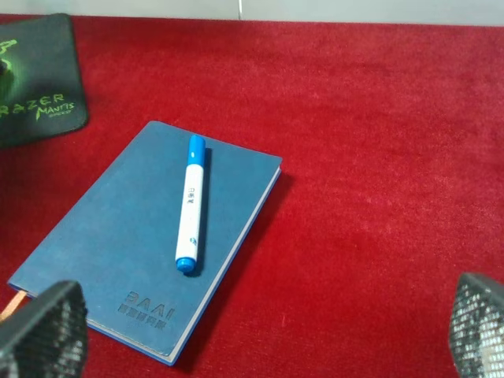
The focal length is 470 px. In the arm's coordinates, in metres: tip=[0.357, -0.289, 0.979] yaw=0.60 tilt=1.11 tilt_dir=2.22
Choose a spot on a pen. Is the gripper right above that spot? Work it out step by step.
Pen: at (186, 253)
Spot straight below the gripper: below the picture
Gap right in the picture ≈ -0.076 m
Gap up in the picture ≈ 0.155 m
Picture right, in the arm's axes = (cos(yaw), sin(yaw)) = (cos(0.60), sin(0.60)) = (0.825, 0.565)
Picture up, in the arm's axes = (-sin(yaw), cos(yaw)) = (-0.565, 0.825)
Move = gap right × picture right + gap up × picture up = -0.076 × (0.825, 0.565) + 0.155 × (-0.565, 0.825) = (-0.150, 0.085) m
New position = tip + move = (0.357, -0.289) + (-0.150, 0.085) = (0.207, -0.204) m
Distance to move = √((-0.150)² + 0.085²) = 0.172 m
Lined up (within 0.02 m)? 0.172 ≥ 0.02, so no
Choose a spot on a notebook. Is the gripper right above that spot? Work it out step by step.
Notebook: at (113, 244)
Spot straight below the gripper: below the picture
Gap right in the picture ≈ -0.143 m
Gap up in the picture ≈ 0.178 m
Picture right, in the arm's axes = (cos(yaw), sin(yaw)) = (cos(0.60), sin(0.60)) = (0.825, 0.565)
Picture up, in the arm's axes = (-sin(yaw), cos(yaw)) = (-0.565, 0.825)
Move = gap right × picture right + gap up × picture up = -0.143 × (0.825, 0.565) + 0.178 × (-0.565, 0.825) = (-0.219, 0.066) m
New position = tip + move = (0.357, -0.289) + (-0.219, 0.066) = (0.138, -0.223) m
Distance to move = √((-0.219)² + 0.066²) = 0.229 m
Lined up (within 0.02 m)? 0.229 ≥ 0.02, so no
